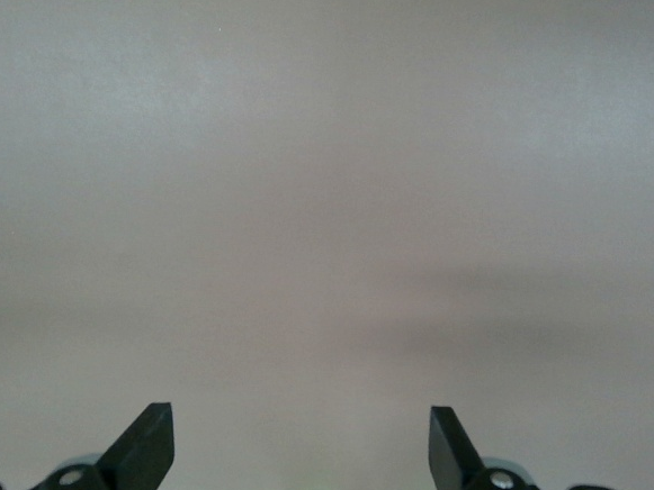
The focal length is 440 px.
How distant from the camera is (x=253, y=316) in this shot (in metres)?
0.598

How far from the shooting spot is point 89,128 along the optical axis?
1.797 feet

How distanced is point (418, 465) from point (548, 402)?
0.706 ft

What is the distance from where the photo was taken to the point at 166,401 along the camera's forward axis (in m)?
0.623

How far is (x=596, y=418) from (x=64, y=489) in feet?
2.405

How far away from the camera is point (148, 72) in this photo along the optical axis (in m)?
0.535

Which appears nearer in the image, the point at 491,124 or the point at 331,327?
the point at 491,124

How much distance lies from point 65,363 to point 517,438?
2.185 feet

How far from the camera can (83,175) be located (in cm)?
56.0

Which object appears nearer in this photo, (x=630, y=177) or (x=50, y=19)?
(x=50, y=19)

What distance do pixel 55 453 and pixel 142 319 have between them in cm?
25.8

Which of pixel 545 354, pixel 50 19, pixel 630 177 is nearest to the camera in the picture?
pixel 50 19

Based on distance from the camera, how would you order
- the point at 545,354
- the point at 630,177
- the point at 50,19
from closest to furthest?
the point at 50,19 < the point at 630,177 < the point at 545,354

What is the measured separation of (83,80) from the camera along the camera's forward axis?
53.7 cm

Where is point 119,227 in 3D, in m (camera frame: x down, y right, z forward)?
(-0.023, -0.271, 0.573)

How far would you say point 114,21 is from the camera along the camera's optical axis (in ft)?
1.717

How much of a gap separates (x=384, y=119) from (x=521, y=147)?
0.180m

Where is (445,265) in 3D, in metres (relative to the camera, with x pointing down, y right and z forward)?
(0.028, 0.159, 0.584)

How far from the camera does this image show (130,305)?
595mm

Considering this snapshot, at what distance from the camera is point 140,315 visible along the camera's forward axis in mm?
597

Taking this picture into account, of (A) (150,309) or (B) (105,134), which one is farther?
(A) (150,309)

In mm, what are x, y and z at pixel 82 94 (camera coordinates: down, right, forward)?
(-185, -300, 540)

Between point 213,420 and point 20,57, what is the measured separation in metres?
0.533
